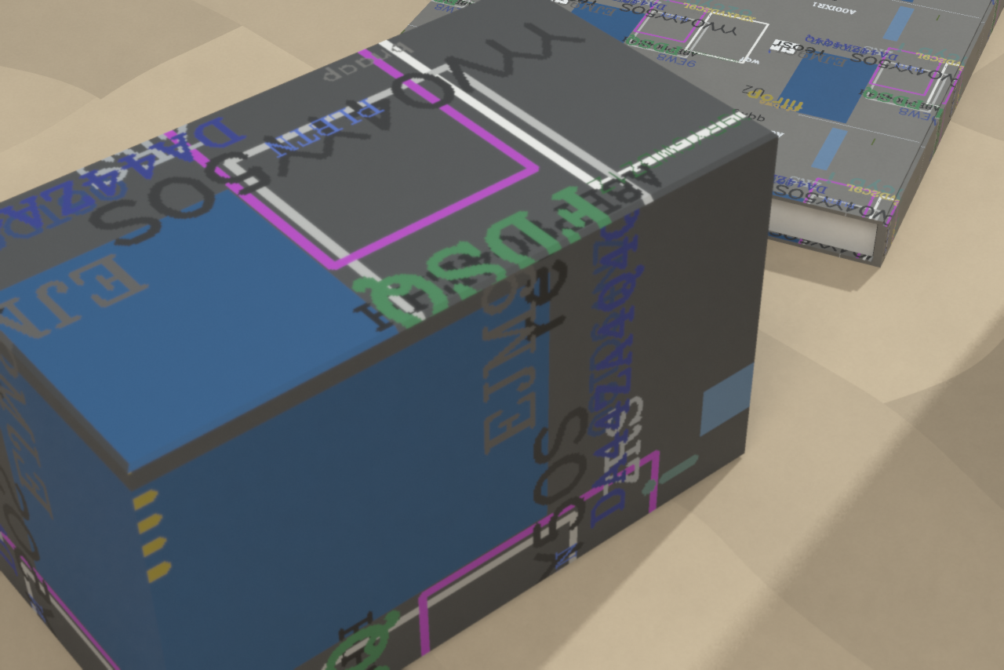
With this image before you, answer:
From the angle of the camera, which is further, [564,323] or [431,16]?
[431,16]

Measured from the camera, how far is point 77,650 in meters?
0.319

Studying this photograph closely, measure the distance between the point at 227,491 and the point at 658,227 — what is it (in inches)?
3.38

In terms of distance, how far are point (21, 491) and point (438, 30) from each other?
0.113m

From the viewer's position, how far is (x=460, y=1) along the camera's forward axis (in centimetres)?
47.5

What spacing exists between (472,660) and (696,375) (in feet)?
0.215

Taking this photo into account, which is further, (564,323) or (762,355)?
(762,355)

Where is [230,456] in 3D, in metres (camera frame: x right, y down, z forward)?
(-0.039, 0.018, 0.264)

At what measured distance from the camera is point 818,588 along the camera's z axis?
0.336m

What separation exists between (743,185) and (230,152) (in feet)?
0.287

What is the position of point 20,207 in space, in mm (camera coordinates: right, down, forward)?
(-78, -21, 298)

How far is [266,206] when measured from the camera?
0.298 meters

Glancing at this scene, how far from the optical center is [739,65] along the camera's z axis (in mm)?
450

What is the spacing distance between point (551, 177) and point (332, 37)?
197mm

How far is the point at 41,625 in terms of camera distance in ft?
1.085

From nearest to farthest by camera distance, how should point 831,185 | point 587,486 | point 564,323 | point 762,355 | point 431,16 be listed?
point 564,323 < point 587,486 < point 762,355 < point 831,185 < point 431,16

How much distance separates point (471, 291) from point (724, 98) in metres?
0.175

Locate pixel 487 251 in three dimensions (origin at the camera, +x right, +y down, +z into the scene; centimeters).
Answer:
(-0.2, -1.3, 28.8)

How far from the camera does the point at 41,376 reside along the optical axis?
0.267 meters

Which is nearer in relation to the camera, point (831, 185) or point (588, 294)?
point (588, 294)

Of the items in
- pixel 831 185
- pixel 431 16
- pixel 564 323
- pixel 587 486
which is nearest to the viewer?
pixel 564 323

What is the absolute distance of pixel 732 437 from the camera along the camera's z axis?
0.356m

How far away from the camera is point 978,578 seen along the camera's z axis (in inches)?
13.29
